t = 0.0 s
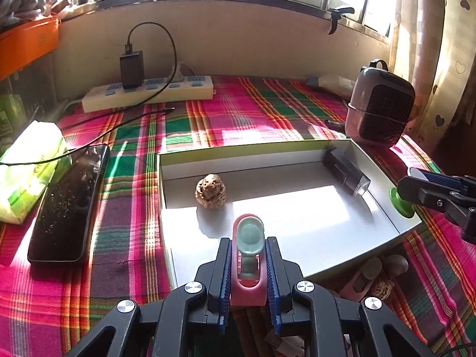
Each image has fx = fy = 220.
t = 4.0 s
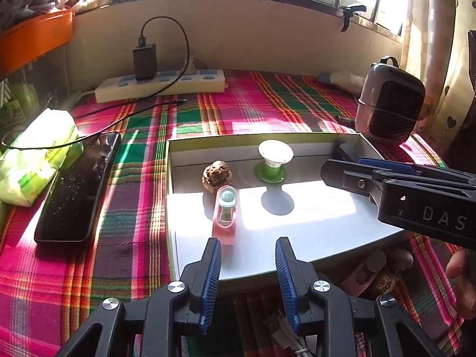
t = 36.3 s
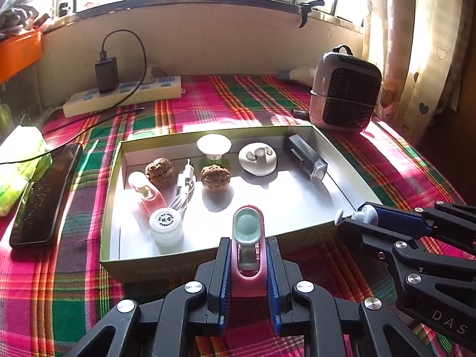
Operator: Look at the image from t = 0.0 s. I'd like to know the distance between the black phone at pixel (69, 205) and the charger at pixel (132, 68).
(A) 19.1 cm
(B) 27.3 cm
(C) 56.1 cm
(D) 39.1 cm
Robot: (B)
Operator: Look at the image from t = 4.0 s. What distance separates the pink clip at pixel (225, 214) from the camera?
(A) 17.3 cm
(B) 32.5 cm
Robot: (A)
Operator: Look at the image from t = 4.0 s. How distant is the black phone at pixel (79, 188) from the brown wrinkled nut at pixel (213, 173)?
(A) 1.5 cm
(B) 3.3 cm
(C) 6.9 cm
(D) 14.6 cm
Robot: (D)
